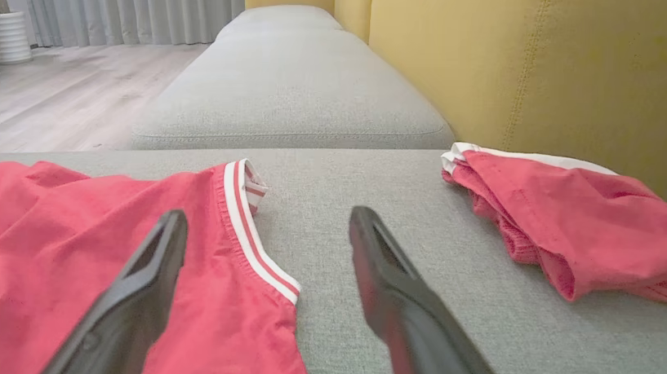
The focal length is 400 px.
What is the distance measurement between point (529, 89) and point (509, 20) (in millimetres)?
99

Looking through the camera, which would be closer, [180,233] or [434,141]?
[180,233]

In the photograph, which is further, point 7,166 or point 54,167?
point 7,166

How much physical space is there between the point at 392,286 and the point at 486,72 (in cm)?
64.6

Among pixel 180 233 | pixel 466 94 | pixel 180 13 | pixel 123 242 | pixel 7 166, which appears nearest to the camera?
pixel 180 233

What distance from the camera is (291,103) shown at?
2.226 feet

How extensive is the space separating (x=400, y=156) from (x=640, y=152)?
410 mm

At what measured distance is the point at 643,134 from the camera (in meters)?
0.629

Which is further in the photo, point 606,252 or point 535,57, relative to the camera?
point 535,57

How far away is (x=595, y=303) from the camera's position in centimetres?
26.7

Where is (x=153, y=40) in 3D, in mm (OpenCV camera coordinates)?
(-1629, -1351, 3463)

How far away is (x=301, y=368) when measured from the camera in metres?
0.194

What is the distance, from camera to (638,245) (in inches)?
11.22

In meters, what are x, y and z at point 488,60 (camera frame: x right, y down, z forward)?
(0.230, -0.191, 0.652)

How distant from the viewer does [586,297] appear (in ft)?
0.884

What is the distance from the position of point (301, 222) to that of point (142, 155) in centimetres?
22.9

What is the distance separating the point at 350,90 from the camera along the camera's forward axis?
29.11 inches

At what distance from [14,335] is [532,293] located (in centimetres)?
29.6

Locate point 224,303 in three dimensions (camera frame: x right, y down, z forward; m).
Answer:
(-0.060, 0.065, 0.217)

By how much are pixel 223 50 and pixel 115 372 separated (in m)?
1.171

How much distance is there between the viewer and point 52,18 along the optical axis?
127.99 inches

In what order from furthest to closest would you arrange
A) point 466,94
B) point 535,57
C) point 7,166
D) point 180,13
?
point 180,13 → point 466,94 → point 535,57 → point 7,166

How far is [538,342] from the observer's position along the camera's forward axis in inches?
9.26
